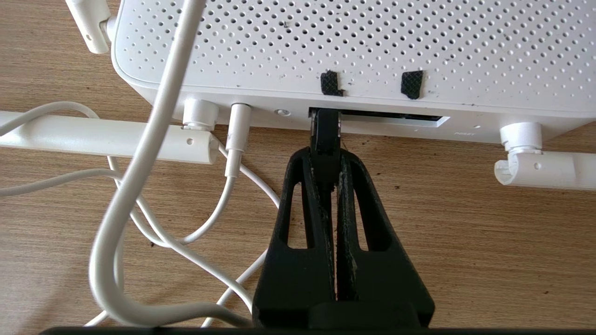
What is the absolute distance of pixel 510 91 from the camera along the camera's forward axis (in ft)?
0.397

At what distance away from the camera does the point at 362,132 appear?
0.155 metres

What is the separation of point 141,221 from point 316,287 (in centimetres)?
11.7

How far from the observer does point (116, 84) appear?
0.549ft

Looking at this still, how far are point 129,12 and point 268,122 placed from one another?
2.99 inches

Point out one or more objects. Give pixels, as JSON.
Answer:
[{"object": "ethernet cable", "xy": [325, 132]}]

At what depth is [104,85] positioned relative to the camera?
0.549 feet

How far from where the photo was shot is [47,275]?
153 mm

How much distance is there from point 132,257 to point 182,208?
0.116 feet

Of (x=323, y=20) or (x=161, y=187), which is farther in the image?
(x=161, y=187)

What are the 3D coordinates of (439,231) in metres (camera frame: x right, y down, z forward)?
(0.070, 0.031, 0.150)

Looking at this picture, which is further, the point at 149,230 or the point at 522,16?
the point at 149,230

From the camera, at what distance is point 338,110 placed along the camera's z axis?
129 mm

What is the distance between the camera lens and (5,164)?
163mm

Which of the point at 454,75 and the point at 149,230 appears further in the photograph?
the point at 149,230

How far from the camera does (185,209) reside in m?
0.156

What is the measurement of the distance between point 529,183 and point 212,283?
0.500 feet

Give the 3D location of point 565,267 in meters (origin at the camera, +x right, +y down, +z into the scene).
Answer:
(0.129, 0.047, 0.145)
